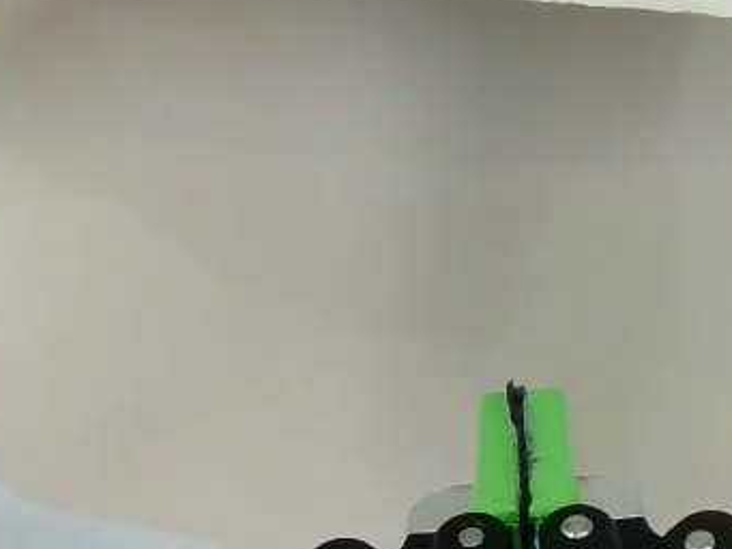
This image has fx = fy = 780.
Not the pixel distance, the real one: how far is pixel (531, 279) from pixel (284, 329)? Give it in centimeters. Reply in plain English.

The direct distance between pixel (531, 279) and pixel (284, 329) works out to 13.8 centimeters.

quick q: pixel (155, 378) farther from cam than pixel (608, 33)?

yes

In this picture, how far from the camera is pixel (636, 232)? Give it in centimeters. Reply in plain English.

The distance between the camera and pixel (636, 232) comes out to 37.4 centimeters.

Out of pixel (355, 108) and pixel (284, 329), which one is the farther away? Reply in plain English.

Between pixel (284, 329) and pixel (355, 108), the one that lies farther from the camera is pixel (284, 329).

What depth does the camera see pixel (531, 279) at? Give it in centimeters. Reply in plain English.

Pixel (531, 279) lies at roughly 39.4 centimeters from the camera.

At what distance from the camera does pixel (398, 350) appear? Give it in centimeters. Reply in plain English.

Seen from the camera, pixel (398, 350) lies at a depth of 42.4 centimeters.

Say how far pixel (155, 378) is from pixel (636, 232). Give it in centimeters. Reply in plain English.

The real-world distance between pixel (155, 378) and pixel (636, 232) is approximately 29.0 centimeters.

